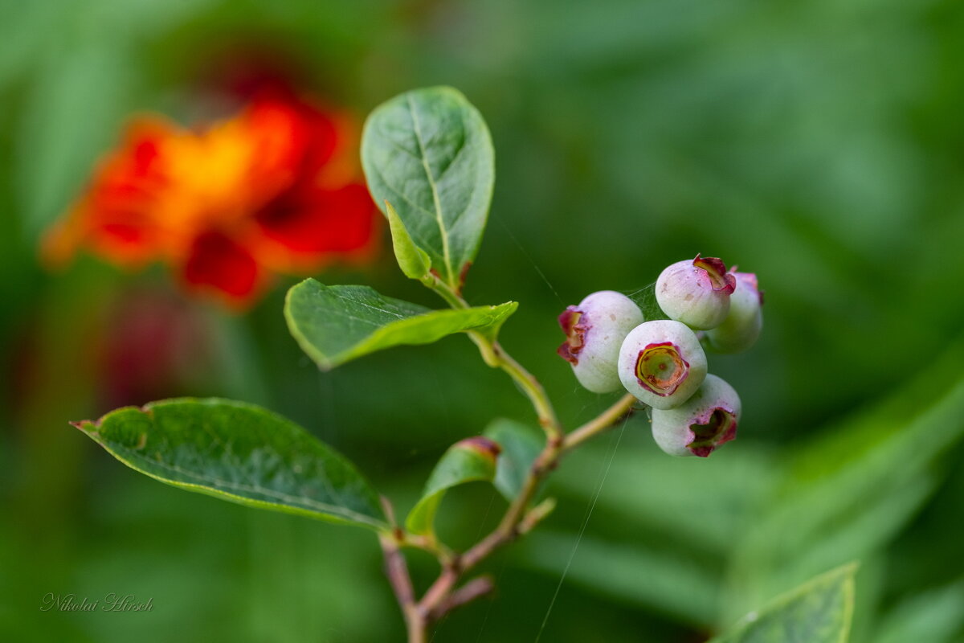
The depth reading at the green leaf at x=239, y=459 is 15.9 cm.
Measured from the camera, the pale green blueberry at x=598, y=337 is 14.1 cm away.
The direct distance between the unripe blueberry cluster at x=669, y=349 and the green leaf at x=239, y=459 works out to 5.2 cm.
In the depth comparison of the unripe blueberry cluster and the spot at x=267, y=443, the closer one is the unripe blueberry cluster.
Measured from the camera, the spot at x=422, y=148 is 16.0 cm away.
